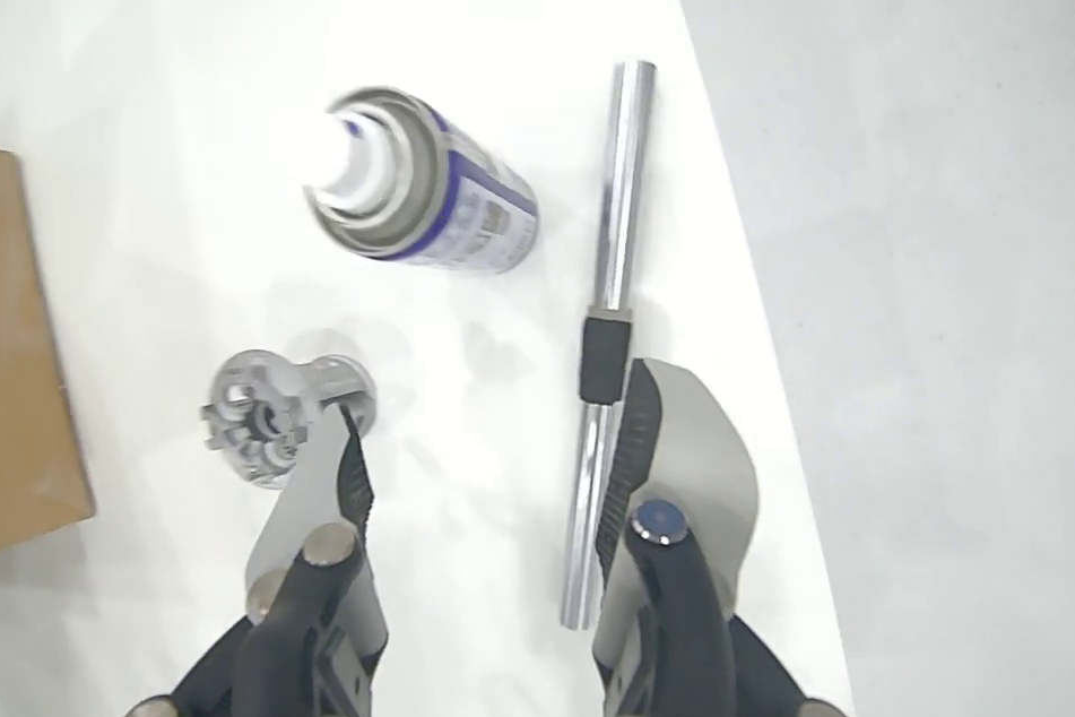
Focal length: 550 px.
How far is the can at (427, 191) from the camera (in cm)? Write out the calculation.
Real size ≈ 3.8 cm
Edges: (409, 261), (446, 120)
Size in pixels = √((446 - 409)² + (261 - 120)²) = 146 px
Depth = focal length · real size / size in pixels = 550 · 3.8 / 146 = 14.3 cm
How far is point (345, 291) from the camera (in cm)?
25.7
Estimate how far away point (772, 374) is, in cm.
20.1
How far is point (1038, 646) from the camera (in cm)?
70.9
